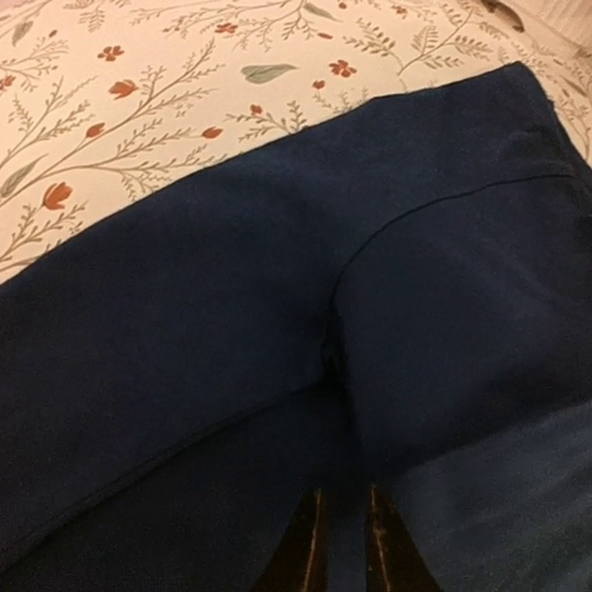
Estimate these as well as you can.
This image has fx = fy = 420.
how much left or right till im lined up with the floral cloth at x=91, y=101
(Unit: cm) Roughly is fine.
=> left: 14 cm
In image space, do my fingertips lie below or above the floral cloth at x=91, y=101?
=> below
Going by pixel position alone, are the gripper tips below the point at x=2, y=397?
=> yes
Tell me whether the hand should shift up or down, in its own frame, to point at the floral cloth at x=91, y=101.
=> up
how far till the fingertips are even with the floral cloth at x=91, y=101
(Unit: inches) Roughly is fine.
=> 6 in
